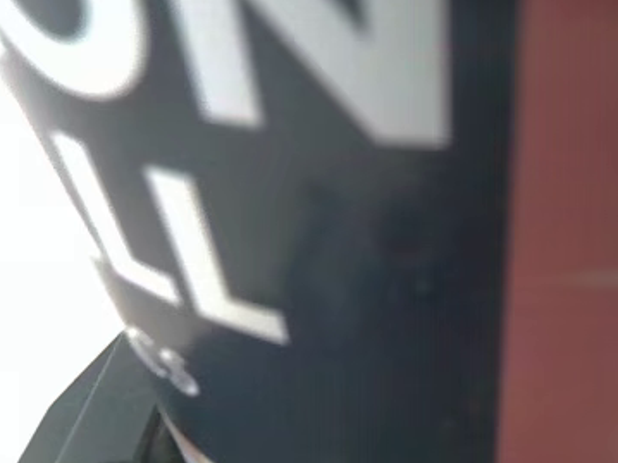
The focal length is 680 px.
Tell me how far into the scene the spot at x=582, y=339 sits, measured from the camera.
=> It's 1.6 inches away.
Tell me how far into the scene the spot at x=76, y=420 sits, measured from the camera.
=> It's 2.5 inches away.
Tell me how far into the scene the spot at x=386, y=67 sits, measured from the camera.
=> It's 1.4 inches away.
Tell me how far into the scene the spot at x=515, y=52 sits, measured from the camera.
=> It's 1.3 inches away.
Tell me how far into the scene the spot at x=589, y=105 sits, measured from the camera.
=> It's 1.3 inches away.
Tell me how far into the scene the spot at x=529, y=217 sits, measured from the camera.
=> It's 1.5 inches away.
